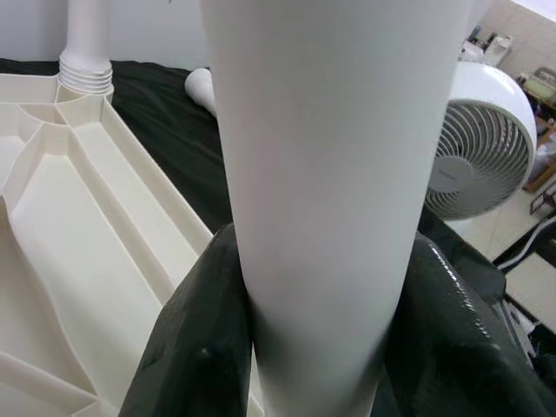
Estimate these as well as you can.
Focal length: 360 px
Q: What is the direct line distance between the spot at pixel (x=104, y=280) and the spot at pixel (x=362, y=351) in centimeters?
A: 22.3
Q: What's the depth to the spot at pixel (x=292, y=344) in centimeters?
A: 6.4
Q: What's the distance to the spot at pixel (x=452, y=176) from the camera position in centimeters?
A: 56.8
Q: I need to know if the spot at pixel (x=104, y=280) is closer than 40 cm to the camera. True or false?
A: true
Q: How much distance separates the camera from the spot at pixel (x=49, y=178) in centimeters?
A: 29.7
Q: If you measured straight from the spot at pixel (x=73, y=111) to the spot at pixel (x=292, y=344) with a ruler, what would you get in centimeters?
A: 40.3
